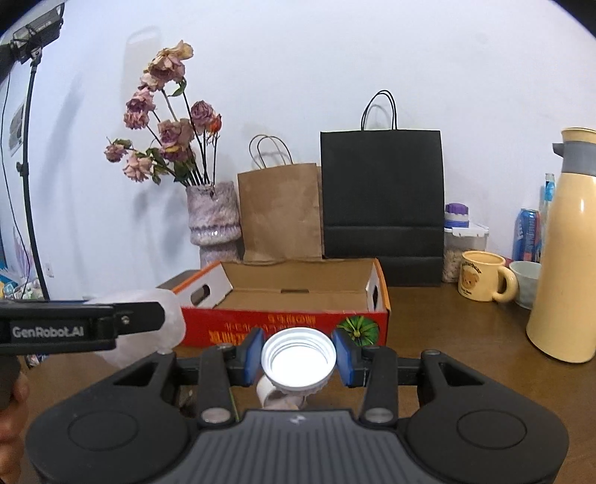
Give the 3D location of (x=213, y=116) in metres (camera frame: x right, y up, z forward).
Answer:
(-0.178, 0.313, 0.491)

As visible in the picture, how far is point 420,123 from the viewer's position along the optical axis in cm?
55.1

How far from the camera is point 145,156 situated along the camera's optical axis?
1.789 feet

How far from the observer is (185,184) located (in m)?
0.634

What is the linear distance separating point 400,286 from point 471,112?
475 millimetres

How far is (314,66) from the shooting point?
0.561 m

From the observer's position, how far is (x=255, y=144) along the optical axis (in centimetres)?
66.4

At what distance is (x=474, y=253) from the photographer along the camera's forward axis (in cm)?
50.0

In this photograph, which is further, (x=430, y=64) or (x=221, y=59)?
(x=221, y=59)

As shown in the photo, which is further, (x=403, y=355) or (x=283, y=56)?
(x=283, y=56)

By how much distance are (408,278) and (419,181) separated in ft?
0.665

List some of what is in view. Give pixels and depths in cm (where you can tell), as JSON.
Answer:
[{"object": "white plastic jug", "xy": [149, 329], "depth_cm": 13.5}, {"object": "red box", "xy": [231, 329], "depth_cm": 35.7}, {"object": "light stand", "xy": [25, 149]}]

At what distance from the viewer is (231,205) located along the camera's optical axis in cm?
65.2

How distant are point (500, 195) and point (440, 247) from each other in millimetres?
262

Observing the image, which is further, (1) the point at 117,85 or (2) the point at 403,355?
(1) the point at 117,85

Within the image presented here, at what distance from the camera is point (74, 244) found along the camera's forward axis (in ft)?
3.226

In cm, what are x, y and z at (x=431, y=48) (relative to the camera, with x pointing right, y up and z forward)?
(33.2, 55.2, 47.0)

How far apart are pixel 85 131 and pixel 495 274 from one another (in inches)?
56.87
